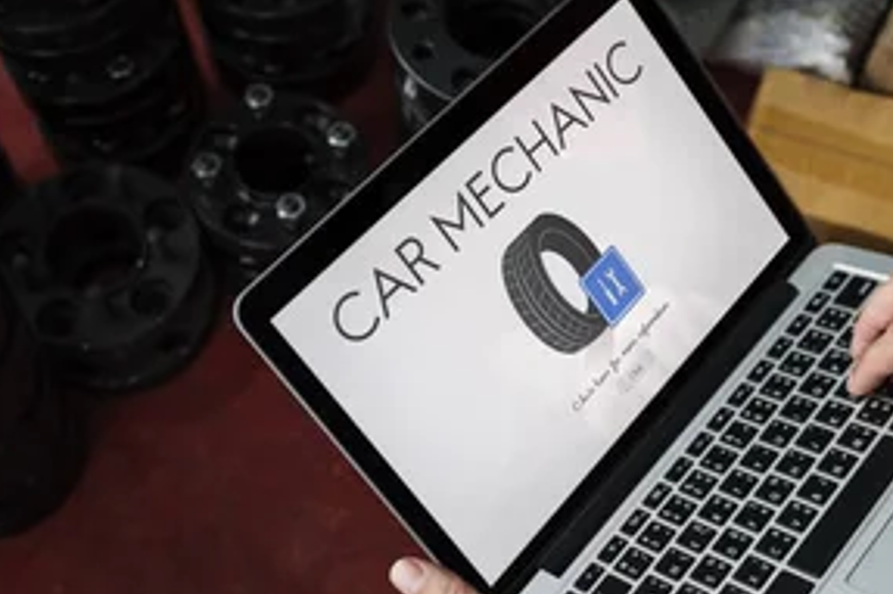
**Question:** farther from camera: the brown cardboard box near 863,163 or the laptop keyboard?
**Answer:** The brown cardboard box.

